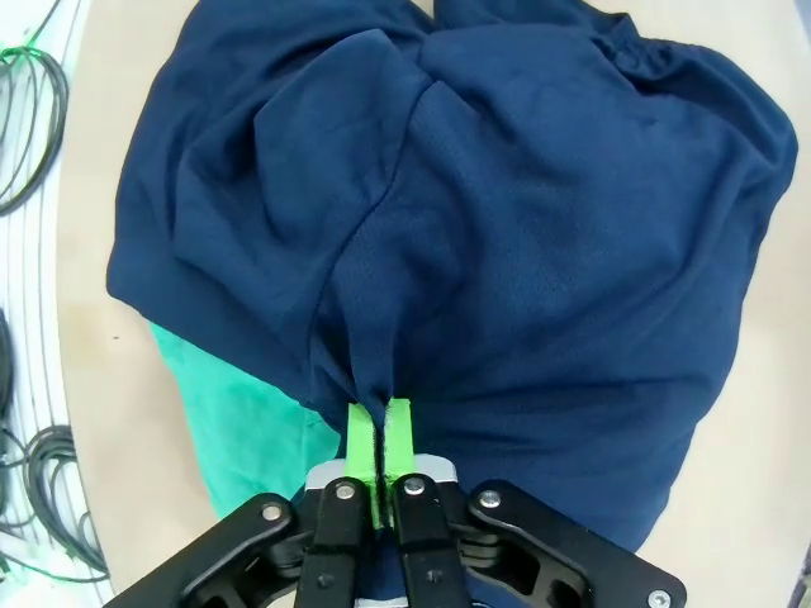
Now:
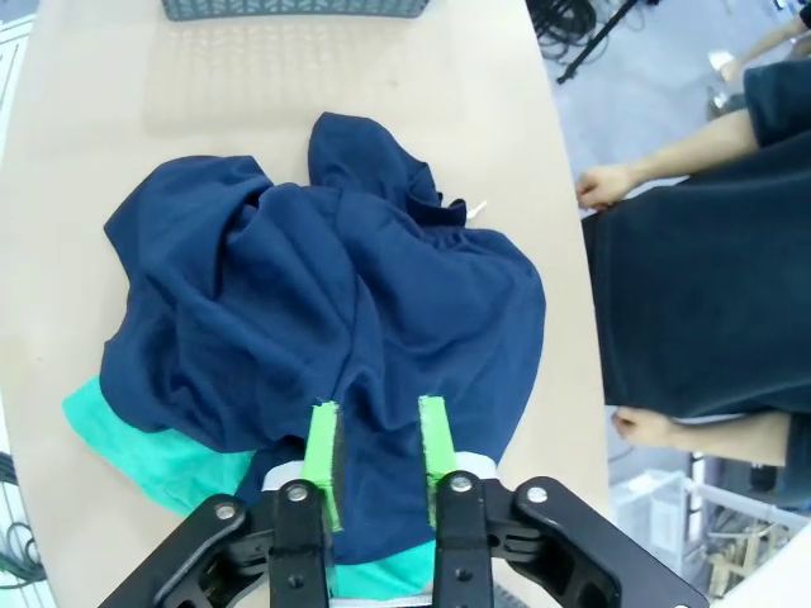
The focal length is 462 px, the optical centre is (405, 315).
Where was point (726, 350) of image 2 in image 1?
out of view
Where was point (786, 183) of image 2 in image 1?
out of view
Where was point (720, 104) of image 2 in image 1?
out of view
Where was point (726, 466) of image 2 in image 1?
out of view
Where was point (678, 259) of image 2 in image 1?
out of view
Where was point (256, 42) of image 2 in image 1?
out of view
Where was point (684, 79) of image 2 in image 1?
out of view
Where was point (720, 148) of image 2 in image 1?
out of view
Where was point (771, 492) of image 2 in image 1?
out of view
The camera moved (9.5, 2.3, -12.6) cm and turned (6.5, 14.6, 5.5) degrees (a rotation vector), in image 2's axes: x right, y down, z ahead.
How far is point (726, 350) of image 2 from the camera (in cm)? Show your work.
Same point in image 1: out of view, so can't triangulate
Estimated depth ≈ 44.9 cm
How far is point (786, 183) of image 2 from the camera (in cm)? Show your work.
Same point in image 1: out of view, so can't triangulate
Estimated depth ≈ 36.0 cm
